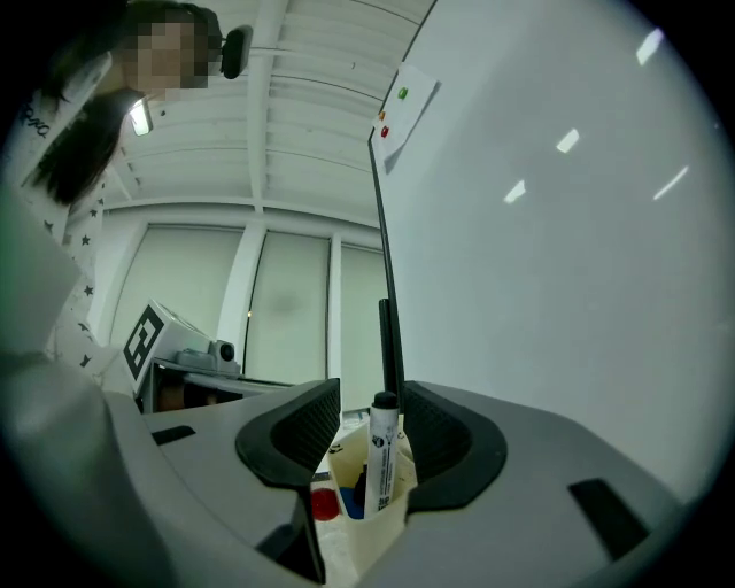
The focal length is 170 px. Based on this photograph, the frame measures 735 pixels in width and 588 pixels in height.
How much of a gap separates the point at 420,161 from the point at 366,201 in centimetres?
189.6

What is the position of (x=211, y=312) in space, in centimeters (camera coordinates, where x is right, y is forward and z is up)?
(-155.0, 136.5, -20.0)

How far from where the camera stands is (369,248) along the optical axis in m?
2.222

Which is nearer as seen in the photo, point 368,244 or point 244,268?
point 244,268

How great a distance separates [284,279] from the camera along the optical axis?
170.9 cm

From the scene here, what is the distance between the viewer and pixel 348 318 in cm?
185.8

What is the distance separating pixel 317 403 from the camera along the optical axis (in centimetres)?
8.1

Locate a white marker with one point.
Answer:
[383,455]

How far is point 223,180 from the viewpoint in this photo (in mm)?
1379

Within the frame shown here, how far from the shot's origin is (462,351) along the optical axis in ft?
0.432

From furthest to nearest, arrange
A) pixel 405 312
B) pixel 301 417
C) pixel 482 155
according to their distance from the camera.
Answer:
pixel 405 312, pixel 482 155, pixel 301 417

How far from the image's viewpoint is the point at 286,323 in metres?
1.595

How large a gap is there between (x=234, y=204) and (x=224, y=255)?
1.990ft

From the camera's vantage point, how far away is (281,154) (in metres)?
1.296

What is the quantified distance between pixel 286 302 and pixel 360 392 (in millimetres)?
1188

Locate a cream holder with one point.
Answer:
(371, 536)

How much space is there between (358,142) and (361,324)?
5.950ft

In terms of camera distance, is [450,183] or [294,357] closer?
[450,183]

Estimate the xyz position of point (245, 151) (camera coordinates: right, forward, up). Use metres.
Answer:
(-1.183, 1.170, 1.358)
